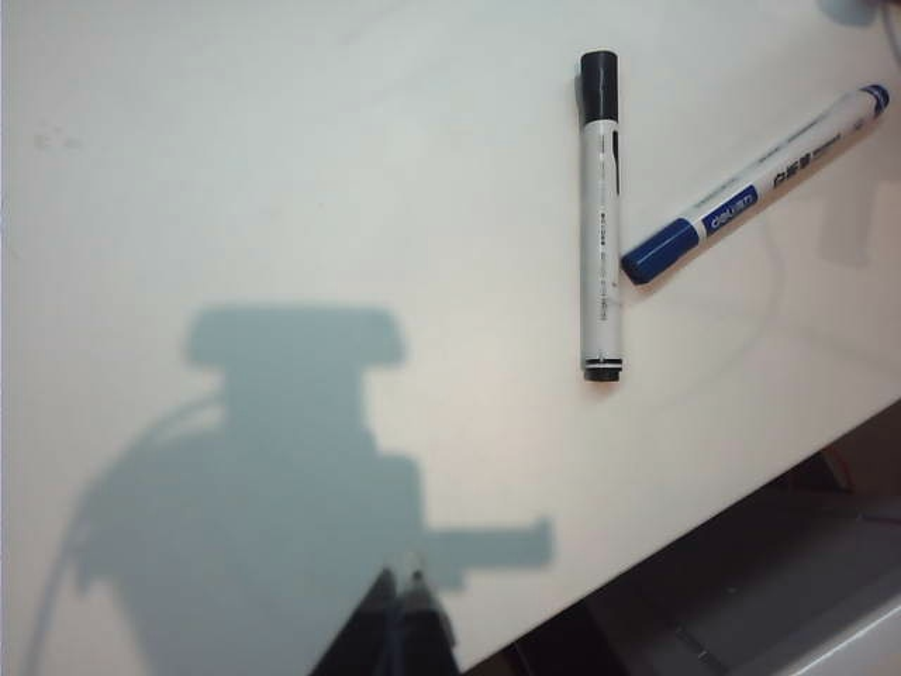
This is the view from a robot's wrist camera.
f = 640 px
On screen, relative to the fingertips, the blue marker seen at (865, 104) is higher.
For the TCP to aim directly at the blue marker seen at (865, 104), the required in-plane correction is 187 millimeters to the right and 32 millimeters up.
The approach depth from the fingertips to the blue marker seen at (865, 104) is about 239 millimeters.
